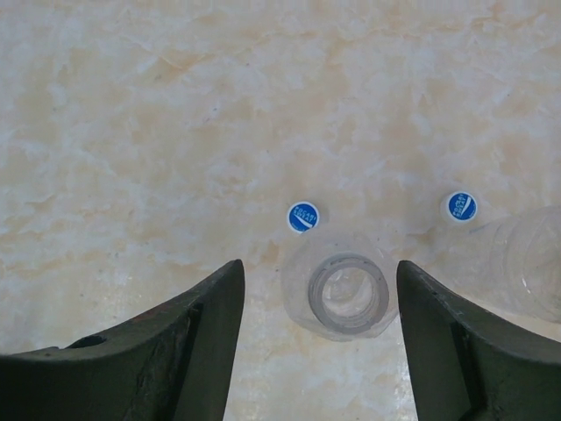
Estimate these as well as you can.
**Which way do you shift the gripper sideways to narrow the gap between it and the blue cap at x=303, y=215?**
Left

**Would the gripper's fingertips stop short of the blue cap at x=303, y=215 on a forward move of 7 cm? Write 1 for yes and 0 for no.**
1

